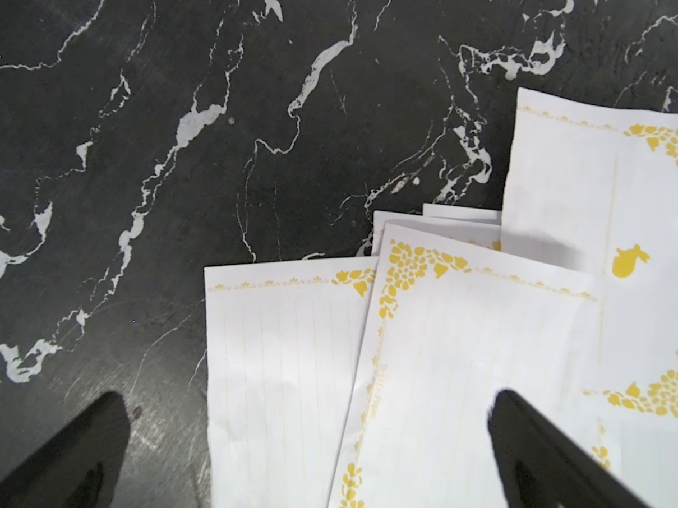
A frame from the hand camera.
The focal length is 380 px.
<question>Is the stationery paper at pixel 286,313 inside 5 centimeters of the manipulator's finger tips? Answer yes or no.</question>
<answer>no</answer>
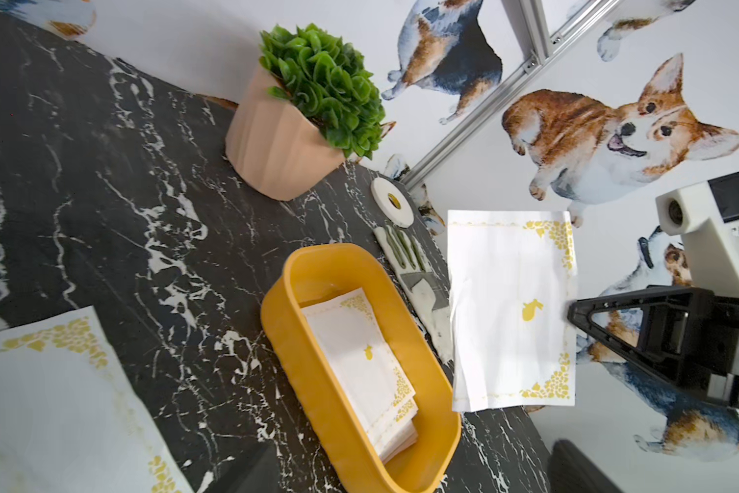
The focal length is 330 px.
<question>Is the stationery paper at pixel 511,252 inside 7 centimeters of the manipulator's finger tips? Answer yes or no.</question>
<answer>no</answer>
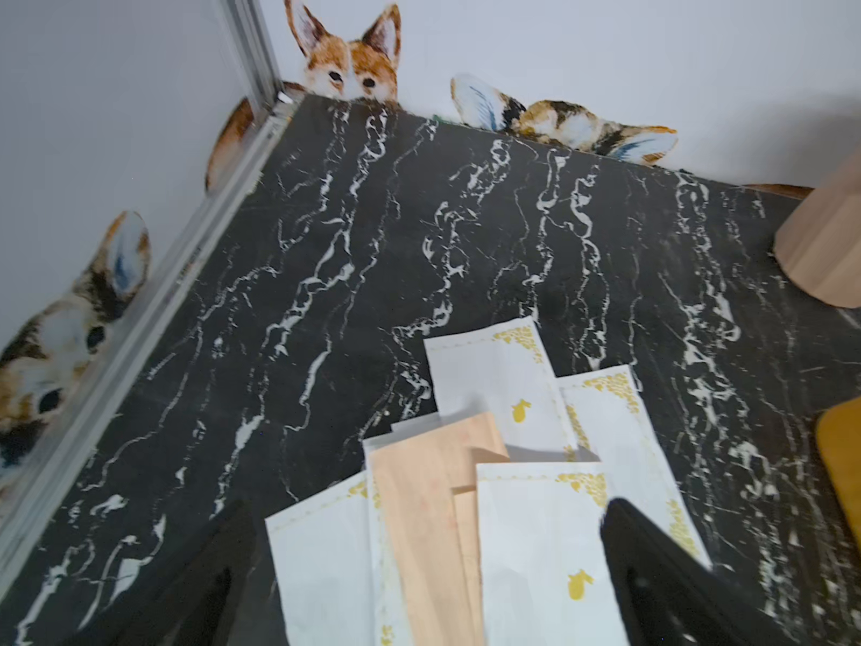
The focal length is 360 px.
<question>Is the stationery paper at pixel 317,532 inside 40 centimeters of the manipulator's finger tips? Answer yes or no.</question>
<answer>yes</answer>
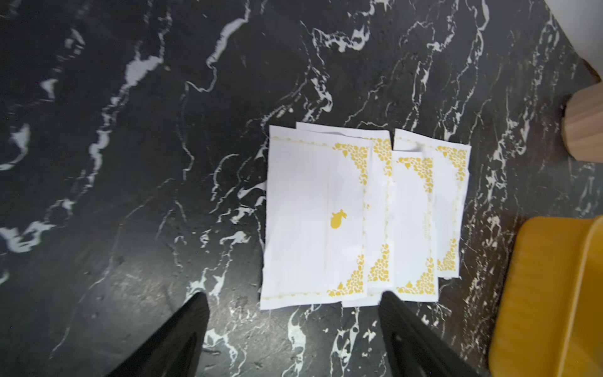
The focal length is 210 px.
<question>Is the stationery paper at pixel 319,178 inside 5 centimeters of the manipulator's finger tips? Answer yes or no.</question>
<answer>no</answer>
